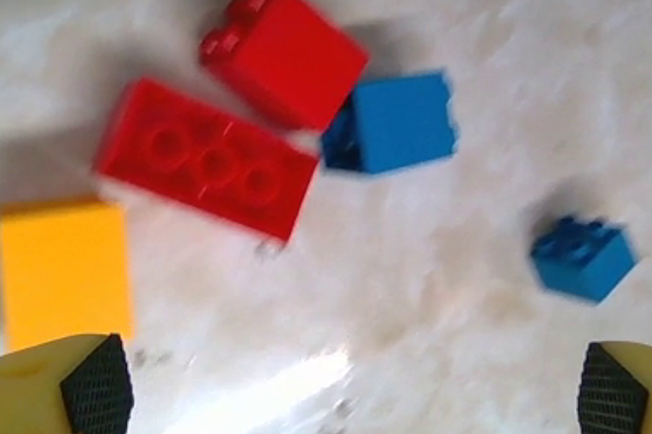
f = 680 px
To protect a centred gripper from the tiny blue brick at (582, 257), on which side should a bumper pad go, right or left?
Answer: right
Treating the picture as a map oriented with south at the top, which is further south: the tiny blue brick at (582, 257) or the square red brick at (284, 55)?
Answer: the square red brick
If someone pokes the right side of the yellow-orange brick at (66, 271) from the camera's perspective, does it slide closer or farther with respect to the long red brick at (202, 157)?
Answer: farther
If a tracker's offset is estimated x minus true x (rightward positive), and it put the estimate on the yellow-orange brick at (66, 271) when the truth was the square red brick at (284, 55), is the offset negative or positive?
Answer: negative
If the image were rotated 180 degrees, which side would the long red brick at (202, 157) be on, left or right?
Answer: right
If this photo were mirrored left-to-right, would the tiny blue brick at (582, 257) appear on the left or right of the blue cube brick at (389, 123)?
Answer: left
